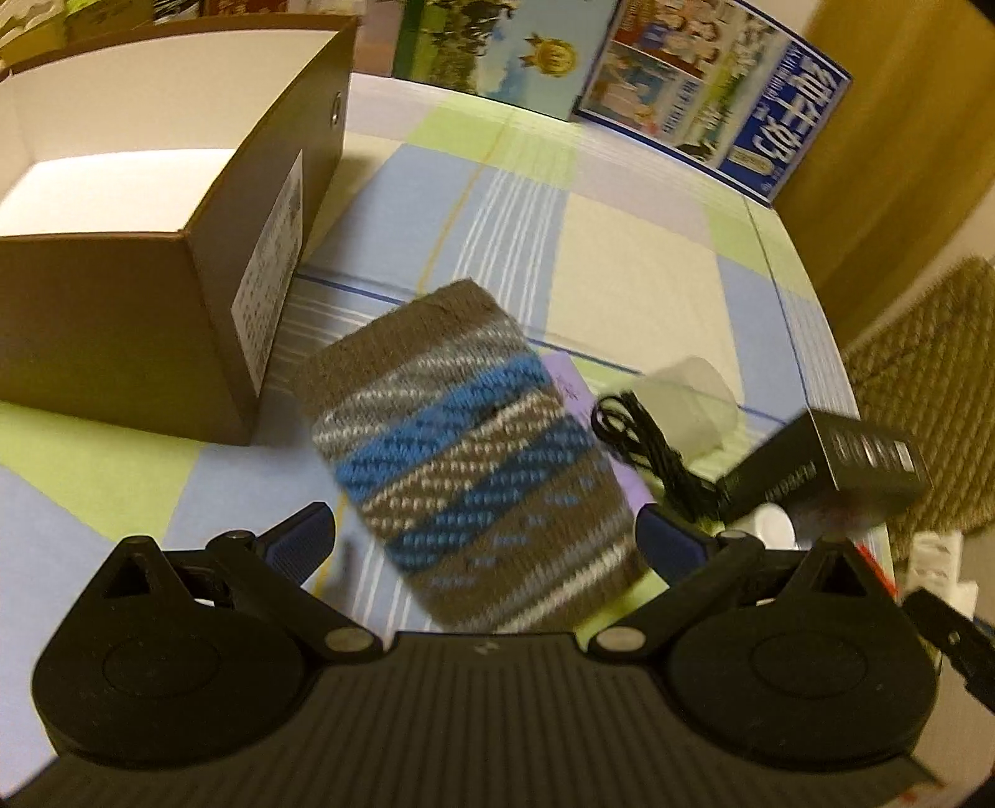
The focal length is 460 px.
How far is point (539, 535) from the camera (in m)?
0.16
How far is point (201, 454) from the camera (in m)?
0.17
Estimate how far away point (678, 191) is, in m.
0.42
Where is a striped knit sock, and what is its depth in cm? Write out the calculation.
Pixel: (443, 427)
Edge pixels: (375, 536), (564, 411)
Size in pixels = sqrt((564 - 375)^2 + (536 - 411)^2) = 227 px
Actual size: about 8.2 cm
Distance from the camera = focal length * actual size / size in pixels = 460 * 8.2 / 227 = 16.6 cm
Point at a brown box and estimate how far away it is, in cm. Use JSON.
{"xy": [167, 161], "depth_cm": 26.5}
